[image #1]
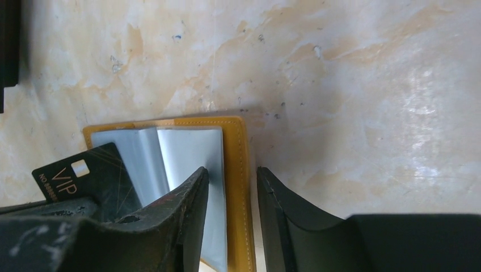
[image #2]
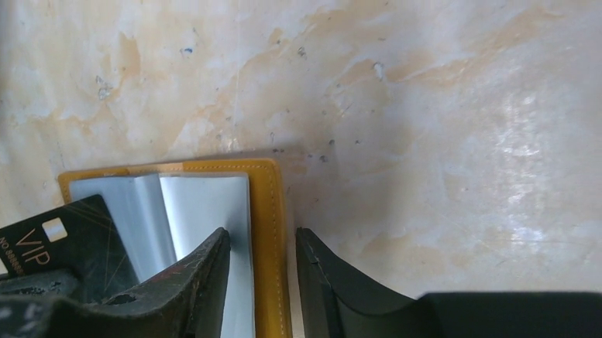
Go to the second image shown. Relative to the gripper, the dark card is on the left.
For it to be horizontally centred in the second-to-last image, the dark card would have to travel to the right.
